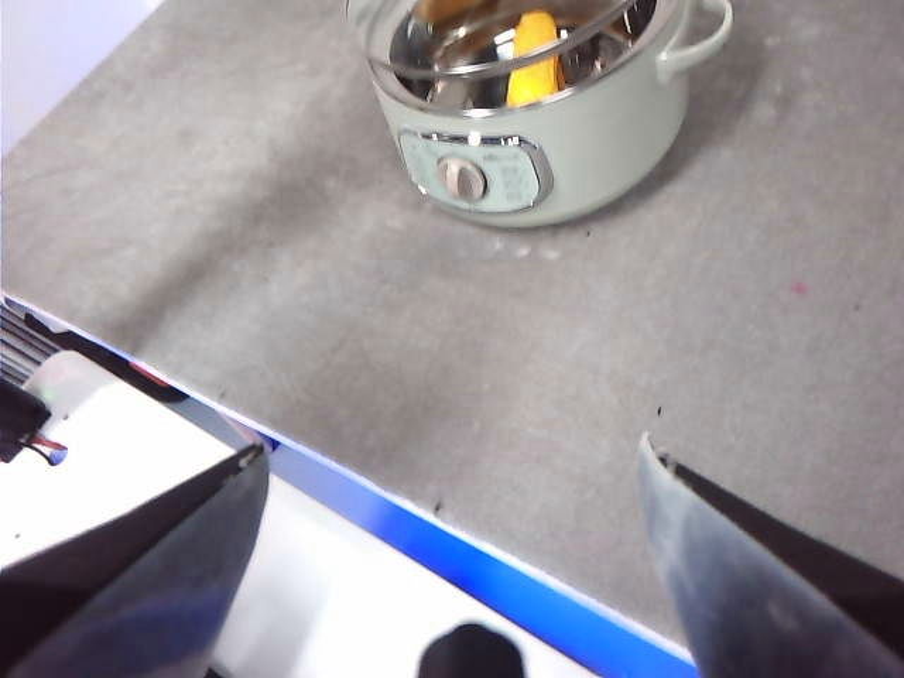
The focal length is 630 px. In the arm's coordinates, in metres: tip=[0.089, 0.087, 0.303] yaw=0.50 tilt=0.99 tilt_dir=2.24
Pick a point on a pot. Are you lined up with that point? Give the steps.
Pot: pixel (567, 156)
Where the gripper would land if it went straight down: (586, 674)
Error right in the picture ≈ 0.026 m (measured in the arm's xy plane; from this camera angle, the point appears left of the landing spot)
Error up in the picture ≈ 0.309 m
Picture right, in the arm's axes = (cos(yaw), sin(yaw)) = (cos(0.50), sin(0.50)) = (0.878, 0.479)
Picture up, in the arm's axes = (-sin(yaw), cos(yaw)) = (-0.479, 0.878)
Move = error right * picture right + error up * picture up = 0.026 * (0.878, 0.479) + 0.309 * (-0.479, 0.878) = (-0.125, 0.284) m
Goal = tip + move = (0.089, 0.087) + (-0.125, 0.284) = (-0.036, 0.371) m
Length of the move = sqrt((-0.125)^2 + 0.284^2) = 0.310 m
Lined up (within 0.02 m)? 0.310 >= 0.02, so no
